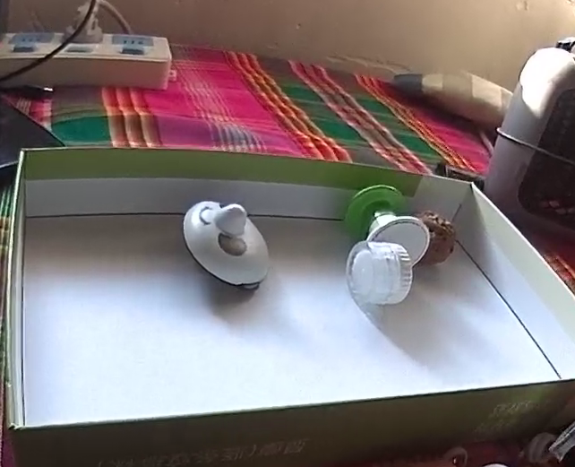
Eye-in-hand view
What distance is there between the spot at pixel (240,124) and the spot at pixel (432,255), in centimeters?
About 17.4 cm.
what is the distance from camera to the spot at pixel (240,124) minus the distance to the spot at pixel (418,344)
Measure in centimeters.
Roughly 15.4 cm.
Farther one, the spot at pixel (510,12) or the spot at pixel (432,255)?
Farther: the spot at pixel (510,12)
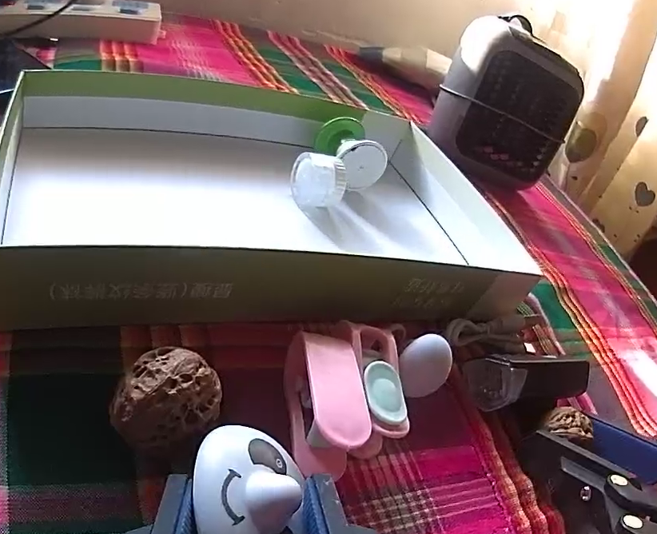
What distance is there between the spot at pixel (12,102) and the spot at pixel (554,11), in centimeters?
About 65.2 cm.
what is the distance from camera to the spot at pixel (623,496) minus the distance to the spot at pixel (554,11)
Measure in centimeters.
Roughly -42.9 cm.
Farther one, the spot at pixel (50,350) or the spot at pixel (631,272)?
Farther: the spot at pixel (631,272)
